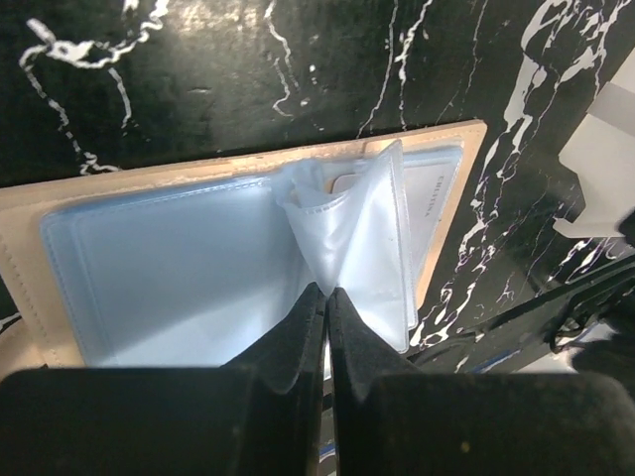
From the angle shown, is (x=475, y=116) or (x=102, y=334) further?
(x=475, y=116)

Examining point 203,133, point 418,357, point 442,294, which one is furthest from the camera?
point 418,357

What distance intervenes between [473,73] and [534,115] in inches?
1.96

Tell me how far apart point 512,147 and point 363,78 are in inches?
3.64

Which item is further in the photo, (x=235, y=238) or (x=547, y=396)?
(x=235, y=238)

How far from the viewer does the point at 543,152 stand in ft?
0.647

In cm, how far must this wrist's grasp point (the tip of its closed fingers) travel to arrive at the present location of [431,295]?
10.8

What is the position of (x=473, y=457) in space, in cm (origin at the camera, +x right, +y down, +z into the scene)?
(1.1, 1.5, 2.9)

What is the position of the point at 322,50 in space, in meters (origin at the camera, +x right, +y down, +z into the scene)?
(0.002, -0.049, 0.112)

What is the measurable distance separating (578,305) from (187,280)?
0.408 metres

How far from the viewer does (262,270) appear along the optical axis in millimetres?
145

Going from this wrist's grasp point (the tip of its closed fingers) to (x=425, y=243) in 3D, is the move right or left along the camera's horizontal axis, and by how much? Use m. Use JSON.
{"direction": "right", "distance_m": 0.044}

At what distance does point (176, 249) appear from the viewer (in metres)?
0.123

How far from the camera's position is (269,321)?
0.162m

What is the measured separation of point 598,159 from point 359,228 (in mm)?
127

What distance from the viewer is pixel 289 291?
158mm

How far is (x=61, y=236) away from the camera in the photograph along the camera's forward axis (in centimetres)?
10.6

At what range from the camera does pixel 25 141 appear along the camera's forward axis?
0.093 metres

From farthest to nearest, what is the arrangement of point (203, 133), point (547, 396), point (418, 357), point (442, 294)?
point (418, 357), point (442, 294), point (203, 133), point (547, 396)

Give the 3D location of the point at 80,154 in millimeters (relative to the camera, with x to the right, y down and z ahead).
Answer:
(-54, -19, 100)

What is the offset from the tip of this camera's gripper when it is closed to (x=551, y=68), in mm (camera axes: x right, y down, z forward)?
(87, -84, 11)

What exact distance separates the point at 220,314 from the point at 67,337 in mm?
45

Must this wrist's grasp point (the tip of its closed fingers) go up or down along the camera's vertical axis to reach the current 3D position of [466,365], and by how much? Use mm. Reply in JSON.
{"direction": "down", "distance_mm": 92}

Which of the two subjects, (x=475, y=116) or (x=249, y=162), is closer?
(x=249, y=162)

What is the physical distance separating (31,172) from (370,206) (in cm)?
8.8

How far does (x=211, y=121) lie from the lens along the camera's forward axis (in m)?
0.110

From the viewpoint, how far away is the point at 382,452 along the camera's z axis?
0.106 ft
